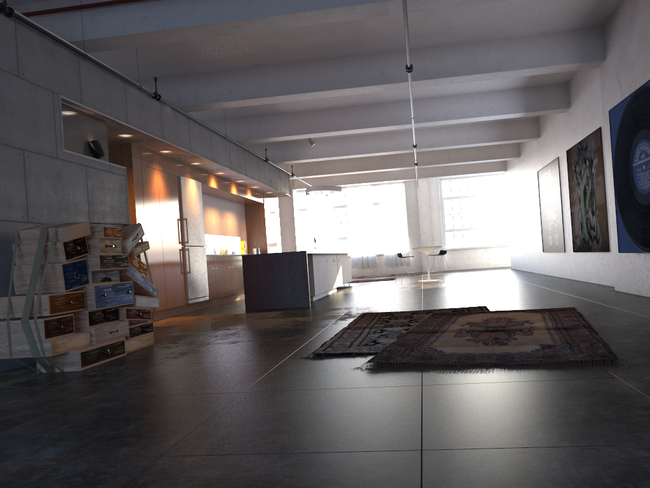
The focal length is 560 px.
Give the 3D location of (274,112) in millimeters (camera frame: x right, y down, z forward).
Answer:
(-1576, -3044, 11882)

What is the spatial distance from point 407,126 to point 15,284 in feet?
28.4

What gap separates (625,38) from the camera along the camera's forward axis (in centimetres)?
756

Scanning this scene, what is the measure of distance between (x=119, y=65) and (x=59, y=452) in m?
7.52

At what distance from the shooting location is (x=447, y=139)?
1444 centimetres

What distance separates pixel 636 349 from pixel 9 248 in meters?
5.28

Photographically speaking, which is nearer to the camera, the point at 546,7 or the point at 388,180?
the point at 546,7

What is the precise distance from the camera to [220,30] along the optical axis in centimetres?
641

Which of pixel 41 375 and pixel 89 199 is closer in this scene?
pixel 41 375

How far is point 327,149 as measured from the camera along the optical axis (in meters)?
14.8

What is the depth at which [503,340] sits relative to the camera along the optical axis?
4.53 meters

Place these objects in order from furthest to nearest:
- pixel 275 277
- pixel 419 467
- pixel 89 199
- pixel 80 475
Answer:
pixel 275 277 → pixel 89 199 → pixel 80 475 → pixel 419 467

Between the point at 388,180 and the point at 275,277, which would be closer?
the point at 275,277

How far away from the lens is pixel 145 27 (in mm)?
6309

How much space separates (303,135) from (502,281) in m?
5.65

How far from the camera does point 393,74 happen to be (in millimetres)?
8830

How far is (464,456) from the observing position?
2.13m

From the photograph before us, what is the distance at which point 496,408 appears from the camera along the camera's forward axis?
9.01ft

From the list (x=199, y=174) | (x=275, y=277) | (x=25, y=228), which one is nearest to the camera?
(x=25, y=228)

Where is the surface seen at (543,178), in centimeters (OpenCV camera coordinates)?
(486, -194, 1409)

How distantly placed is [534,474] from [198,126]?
900 cm

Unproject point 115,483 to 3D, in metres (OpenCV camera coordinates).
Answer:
(-0.87, 0.85, 2.11)

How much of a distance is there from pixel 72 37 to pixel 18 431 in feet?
16.7
